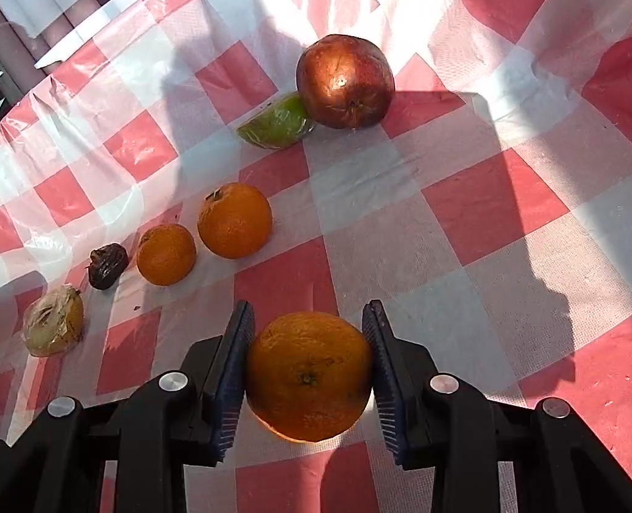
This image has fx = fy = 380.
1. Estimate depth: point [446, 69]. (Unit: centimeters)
about 22cm
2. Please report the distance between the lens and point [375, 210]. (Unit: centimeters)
about 20cm
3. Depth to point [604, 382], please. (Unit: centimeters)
about 9cm
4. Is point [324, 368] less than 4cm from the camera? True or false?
false
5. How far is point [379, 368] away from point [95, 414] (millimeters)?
about 72mm
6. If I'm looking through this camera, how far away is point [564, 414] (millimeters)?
about 66mm
